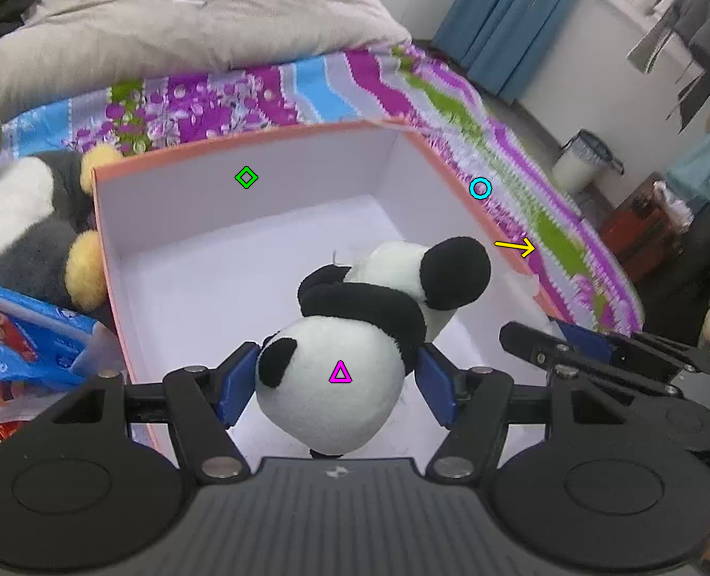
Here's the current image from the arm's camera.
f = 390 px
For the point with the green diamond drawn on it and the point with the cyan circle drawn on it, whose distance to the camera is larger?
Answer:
point with the cyan circle drawn on it
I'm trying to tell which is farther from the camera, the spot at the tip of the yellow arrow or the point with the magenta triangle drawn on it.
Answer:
spot at the tip of the yellow arrow
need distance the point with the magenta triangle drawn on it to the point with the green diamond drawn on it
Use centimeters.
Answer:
26.5
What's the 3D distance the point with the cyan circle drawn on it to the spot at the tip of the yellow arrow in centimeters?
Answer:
11.9
